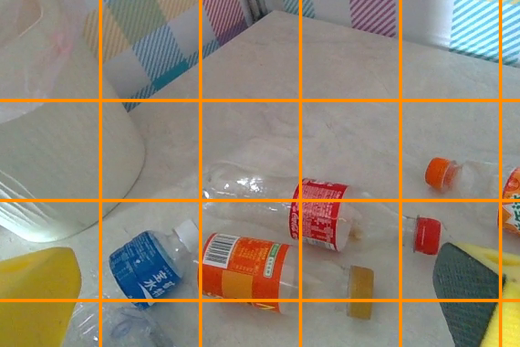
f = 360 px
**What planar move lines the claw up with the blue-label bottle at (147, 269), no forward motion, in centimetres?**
I'd say 10.1 cm left and 19.6 cm down.

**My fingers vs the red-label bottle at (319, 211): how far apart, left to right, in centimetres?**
My estimate is 6.0 cm right.

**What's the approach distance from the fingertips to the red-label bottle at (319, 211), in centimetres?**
It's 19.1 cm.

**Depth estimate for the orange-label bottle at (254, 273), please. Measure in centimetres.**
Approximately 30.4 cm.

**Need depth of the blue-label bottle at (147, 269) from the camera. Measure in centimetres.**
The camera is 33.7 cm from the blue-label bottle at (147, 269).

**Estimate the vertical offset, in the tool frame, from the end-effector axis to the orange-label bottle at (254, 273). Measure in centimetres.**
17.2 cm down relative to the gripper axis.

